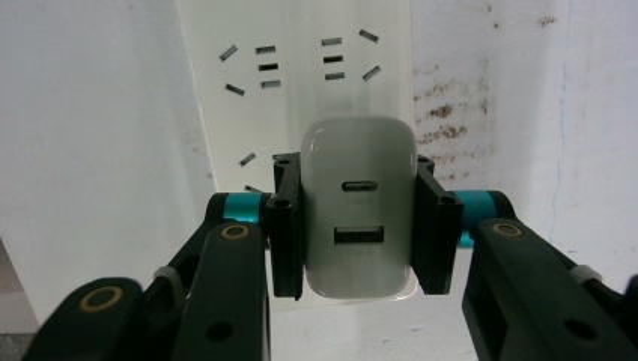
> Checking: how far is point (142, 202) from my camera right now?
From the lens, point (142, 202) is about 172 mm away.
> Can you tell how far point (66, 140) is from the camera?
The depth of point (66, 140) is 162 mm.
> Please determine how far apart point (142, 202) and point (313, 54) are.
Straight-line distance, point (142, 202) to point (313, 54): 119 mm.
